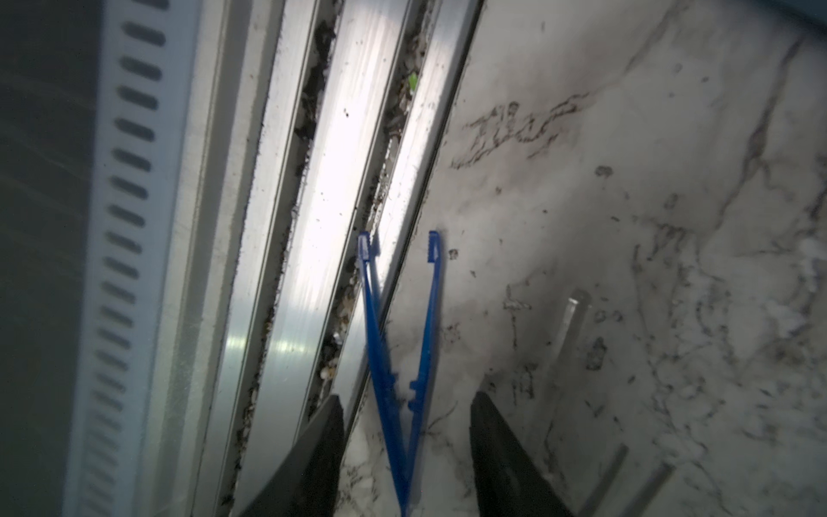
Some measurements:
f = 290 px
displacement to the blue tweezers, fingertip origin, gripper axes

0.0 inches to the right, 1.3 inches down, 0.2 inches forward

